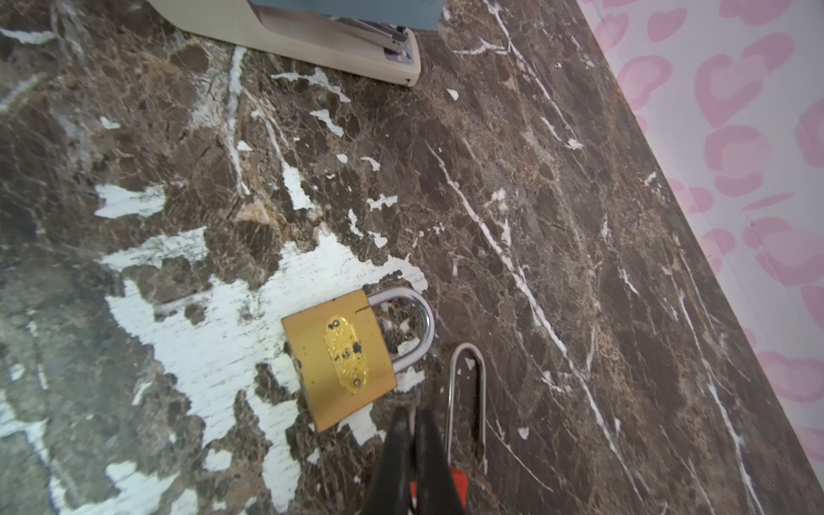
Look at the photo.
The length of the brass padlock is about 0.069 m.
